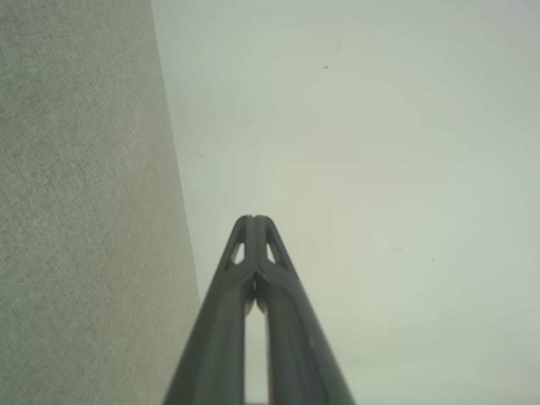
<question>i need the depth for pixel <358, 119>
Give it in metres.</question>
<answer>0.526 meters</answer>
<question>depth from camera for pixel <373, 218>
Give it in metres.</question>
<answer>0.615 meters</answer>
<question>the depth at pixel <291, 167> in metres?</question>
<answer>0.565 meters</answer>
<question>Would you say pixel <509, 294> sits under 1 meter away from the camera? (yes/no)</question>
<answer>yes</answer>
